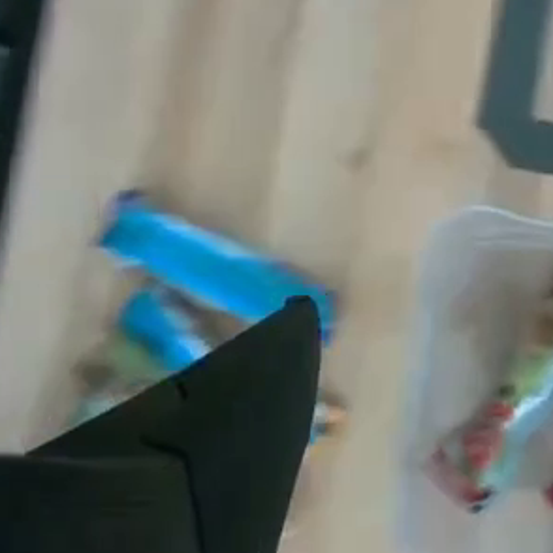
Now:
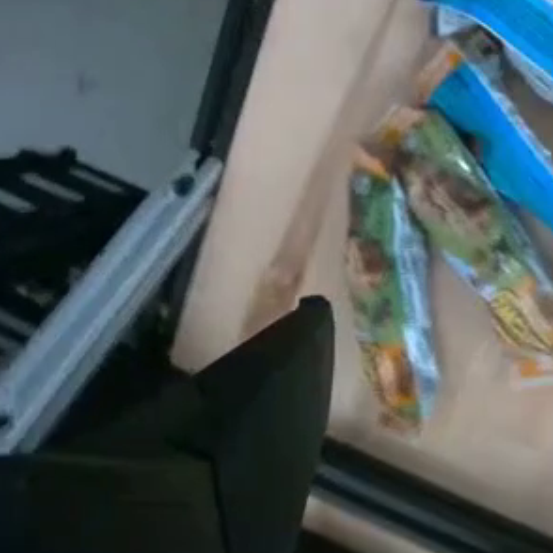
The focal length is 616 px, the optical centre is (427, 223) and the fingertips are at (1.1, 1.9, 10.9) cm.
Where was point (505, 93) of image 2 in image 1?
[172, 307]
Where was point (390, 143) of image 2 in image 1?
[96, 363]
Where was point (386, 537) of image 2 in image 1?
out of view
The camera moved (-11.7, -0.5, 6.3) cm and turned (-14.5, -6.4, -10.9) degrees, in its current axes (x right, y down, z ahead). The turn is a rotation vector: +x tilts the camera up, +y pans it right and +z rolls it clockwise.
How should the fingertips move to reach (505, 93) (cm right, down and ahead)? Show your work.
Match in image 1: (172, 307)
Lens distortion: small
Corrected for the turn = (172, 307) rotated by (14.5, 6.4, 10.9) degrees = (252, 109)
Disparity in x = 252 - 505 = -253 px
Pixels from centre = 252 - 427 = -175 px
Depth = (focal length * move right - pixels from centre * move ahead) / disparity = (616 * (-11.7) - (-175) * 6.3) / (-253) = (-7207.2 - (-1102.5)) / (-253) = -6104.7 / (-253) = 24.1 cm
Right of the camera = (x - centre x) * depth / focal length = (505 - 427) * 24.1 / 616 = 3.1 cm
Down from the camera = (y - centre y) * depth / focal length = (93 - 223) * 24.1 / 616 = -5.1 cm
From the fingertips = (right, down, depth) - fingertips = (3.1, -5.1, 24.1) - (1.1, 1.9, 10.9) = (2.0, -7.0, 13.2) cm
Would the fingertips close on that exact spot? no
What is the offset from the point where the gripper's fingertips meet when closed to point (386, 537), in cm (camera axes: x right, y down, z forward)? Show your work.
Match in image 1: out of view, so can't triangulate
Estimated depth ~ 29.2 cm
Right of the camera = (x - centre x) * depth / focal length = (386 - 427) * 29.2 / 616 = -1.9 cm
Down from the camera = (y - centre y) * depth / focal length = (537 - 223) * 29.2 / 616 = 14.9 cm
From the fingertips = (right, down, depth) - fingertips = (-1.9, 14.9, 29.2) - (1.1, 1.9, 10.9) = (-3.0, 13.0, 18.3) cm
Would the fingertips close on that exact spot? no
